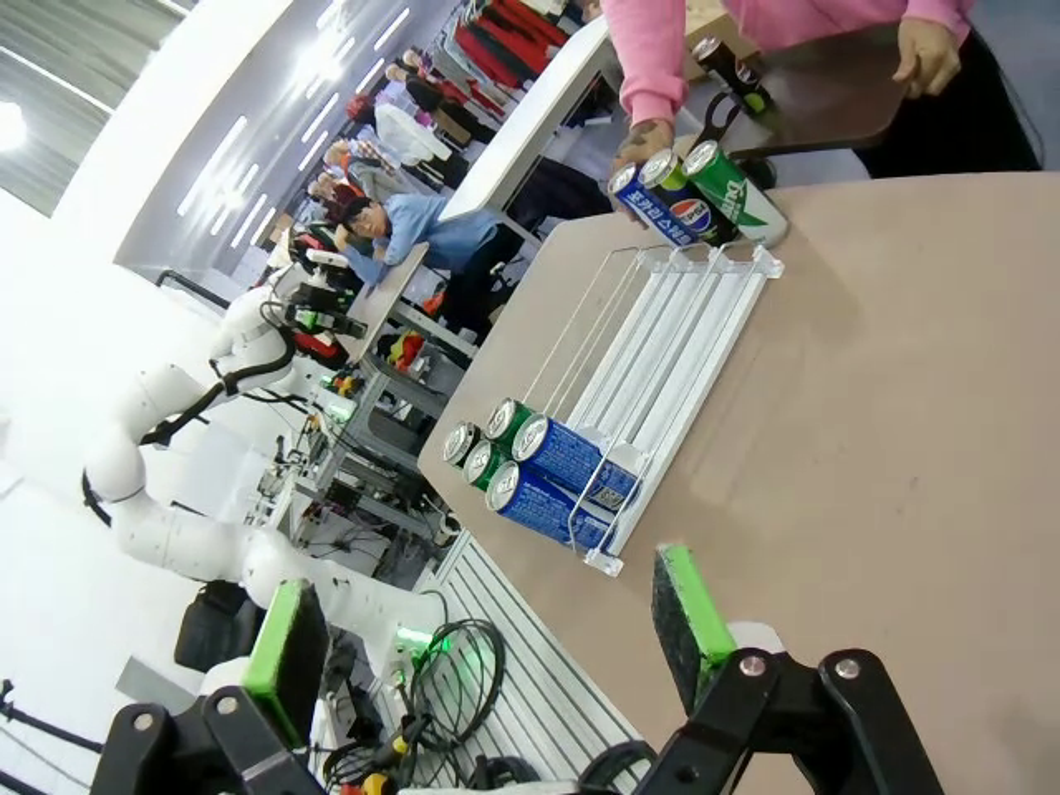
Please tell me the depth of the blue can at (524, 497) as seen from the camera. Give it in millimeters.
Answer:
559 millimeters
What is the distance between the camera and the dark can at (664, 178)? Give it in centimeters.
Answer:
64.6 centimeters
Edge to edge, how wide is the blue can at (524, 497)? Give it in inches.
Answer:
2.0 inches
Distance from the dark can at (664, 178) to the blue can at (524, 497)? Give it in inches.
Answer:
15.5 inches
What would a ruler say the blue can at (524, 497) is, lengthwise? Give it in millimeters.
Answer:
131 millimeters
